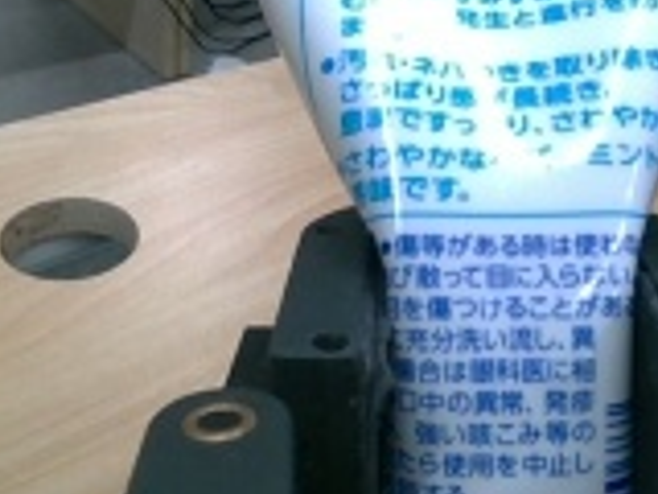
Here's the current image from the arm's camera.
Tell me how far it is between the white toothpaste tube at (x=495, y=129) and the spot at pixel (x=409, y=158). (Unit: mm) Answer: 9 mm
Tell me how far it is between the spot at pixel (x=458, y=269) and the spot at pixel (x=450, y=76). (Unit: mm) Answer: 19 mm
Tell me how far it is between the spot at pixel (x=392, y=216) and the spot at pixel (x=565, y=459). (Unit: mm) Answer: 29 mm
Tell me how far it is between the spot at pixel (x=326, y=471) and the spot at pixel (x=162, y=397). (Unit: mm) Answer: 217 mm
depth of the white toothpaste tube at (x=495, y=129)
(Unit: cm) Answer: Close to 8.8 cm.
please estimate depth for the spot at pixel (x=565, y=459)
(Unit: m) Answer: The camera is 0.085 m from the spot at pixel (x=565, y=459).
